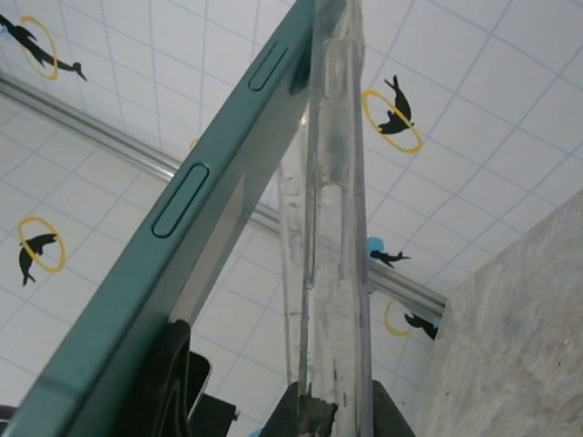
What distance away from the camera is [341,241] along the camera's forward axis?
0.269ft

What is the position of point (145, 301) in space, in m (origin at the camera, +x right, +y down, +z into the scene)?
(-0.027, 0.015, 0.086)

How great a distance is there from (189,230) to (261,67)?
0.164 feet

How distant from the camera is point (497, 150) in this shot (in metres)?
0.56

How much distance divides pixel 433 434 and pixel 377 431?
1.946ft

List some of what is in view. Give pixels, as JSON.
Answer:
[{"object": "clear phone case", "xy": [324, 192]}]

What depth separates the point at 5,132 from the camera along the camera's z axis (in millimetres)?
874

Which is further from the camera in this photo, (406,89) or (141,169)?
(141,169)

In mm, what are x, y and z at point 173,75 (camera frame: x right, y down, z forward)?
(-177, -215, 717)

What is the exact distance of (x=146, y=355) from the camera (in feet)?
0.31

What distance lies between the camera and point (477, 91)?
509mm

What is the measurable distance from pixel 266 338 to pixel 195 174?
2.322 ft

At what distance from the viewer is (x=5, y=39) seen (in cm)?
83.0

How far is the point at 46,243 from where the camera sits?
789mm

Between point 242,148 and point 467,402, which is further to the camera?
point 467,402

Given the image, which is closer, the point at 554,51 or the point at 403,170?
the point at 554,51

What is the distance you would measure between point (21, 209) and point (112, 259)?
0.17m

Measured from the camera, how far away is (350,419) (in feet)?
0.22
